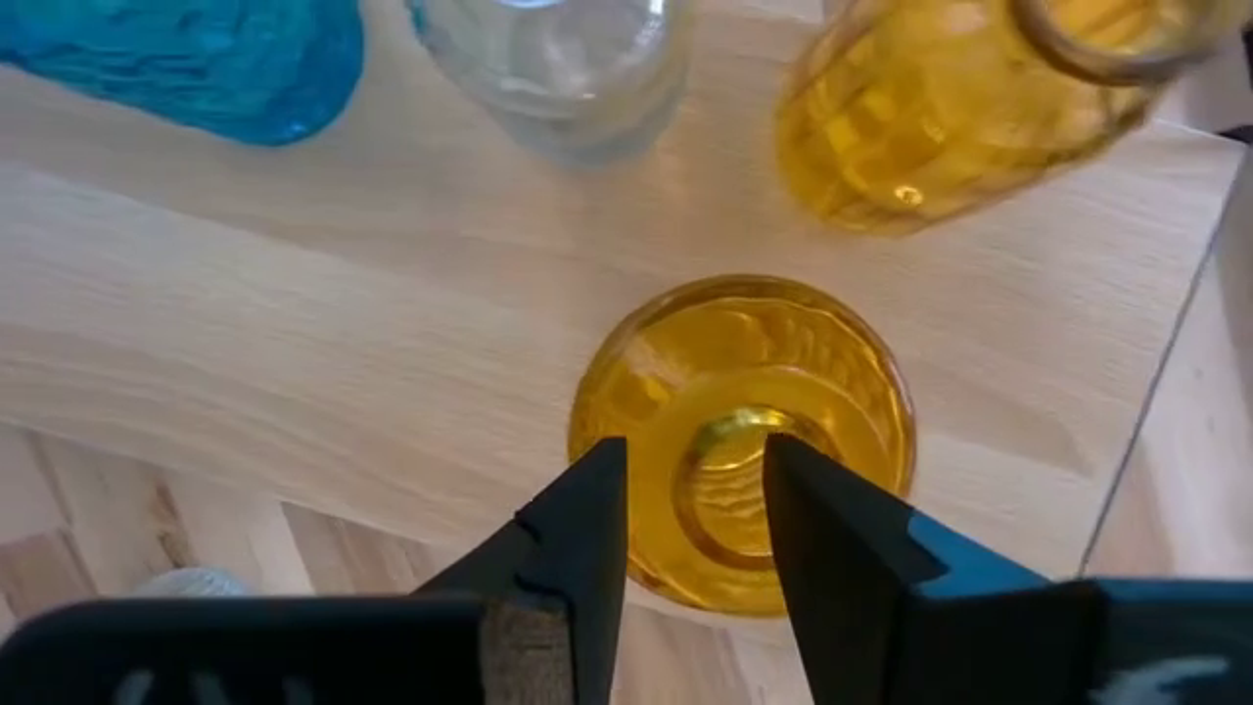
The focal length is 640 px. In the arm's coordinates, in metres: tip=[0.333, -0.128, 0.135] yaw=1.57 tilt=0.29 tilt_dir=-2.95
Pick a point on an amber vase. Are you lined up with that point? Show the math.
Amber vase: pixel (742, 435)
Going straight down, the gripper lands at: (699, 454)
Offset right in the picture ≈ 0.008 m
Offset up in the picture ≈ 0.004 m
Picture right, in the arm's axes = (cos(yaw), sin(yaw)) = (cos(1.57), sin(1.57)) = (0.001, 1.000)
Picture up, in the arm's axes = (-sin(yaw), cos(yaw)) = (-1.000, 0.001)
Move = offset right × picture right + offset up × picture up = 0.008 × (0.001, 1.000) + 0.004 × (-1.000, 0.001) = (-0.004, 0.008) m
Target = tip + move = (0.333, -0.128) + (-0.004, 0.008) = (0.329, -0.120) m
Distance to move = √((-0.004)² + 0.008²) = 0.009 m
Lined up (within 0.02 m)? 0.009 < 0.02, so yes
